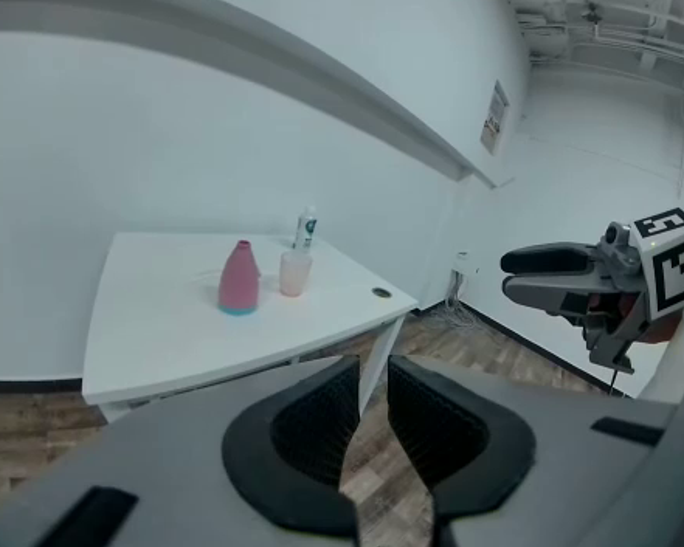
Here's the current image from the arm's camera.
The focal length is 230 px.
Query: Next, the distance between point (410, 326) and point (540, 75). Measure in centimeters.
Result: About 312.1 cm.
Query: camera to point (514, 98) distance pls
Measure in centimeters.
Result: About 151.3 cm.
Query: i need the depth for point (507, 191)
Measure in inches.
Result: About 77.8 in.
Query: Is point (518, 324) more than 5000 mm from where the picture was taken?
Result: Nope.
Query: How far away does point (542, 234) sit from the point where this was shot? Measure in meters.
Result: About 1.786 m.
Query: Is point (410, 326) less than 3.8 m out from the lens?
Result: Yep.
